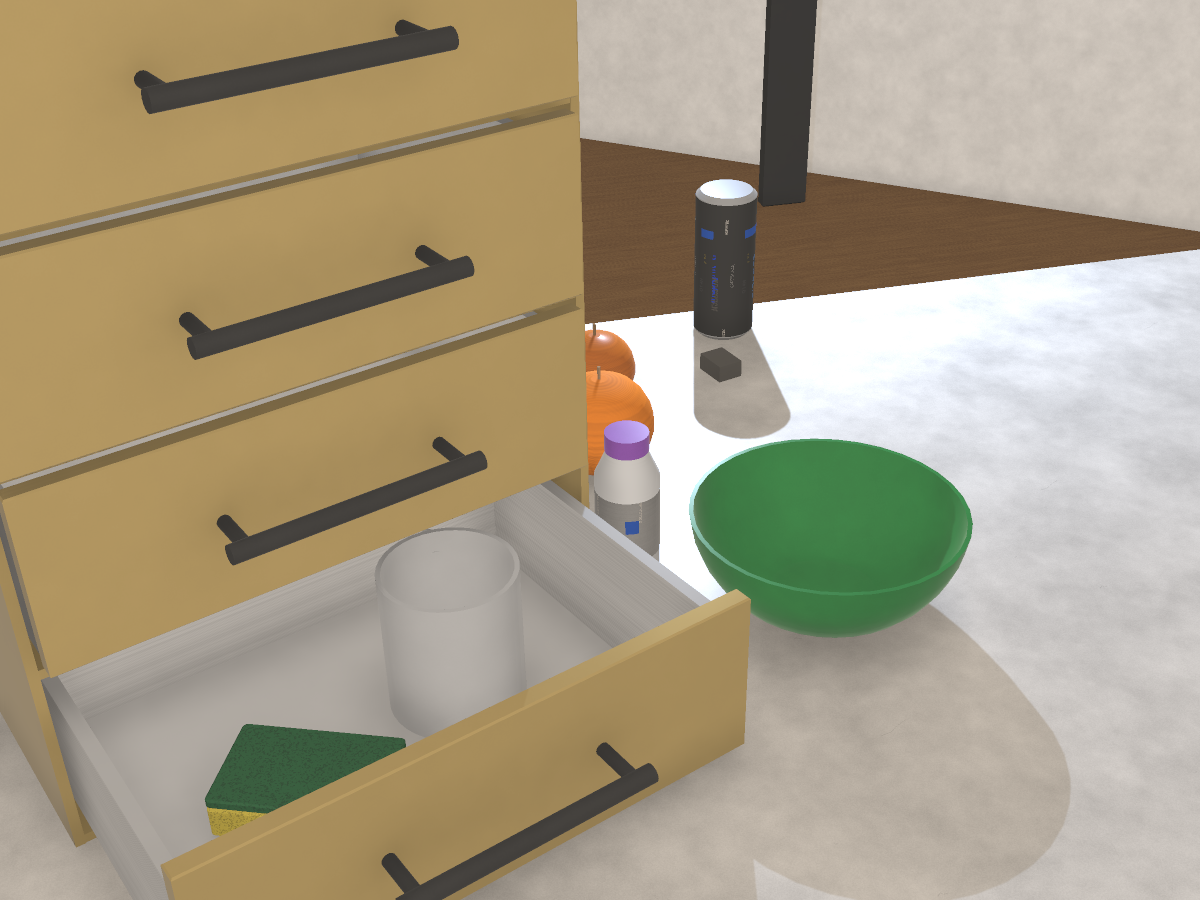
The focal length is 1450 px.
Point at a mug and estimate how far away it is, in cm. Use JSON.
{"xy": [450, 644], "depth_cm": 80.9}
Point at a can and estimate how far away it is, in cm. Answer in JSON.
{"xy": [724, 258], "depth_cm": 125.2}
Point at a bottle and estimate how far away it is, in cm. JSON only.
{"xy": [629, 485], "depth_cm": 95.4}
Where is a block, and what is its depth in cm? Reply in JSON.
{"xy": [720, 364], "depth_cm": 122.7}
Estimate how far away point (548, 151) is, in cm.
77.2
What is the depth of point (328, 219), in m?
0.710
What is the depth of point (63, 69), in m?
0.606
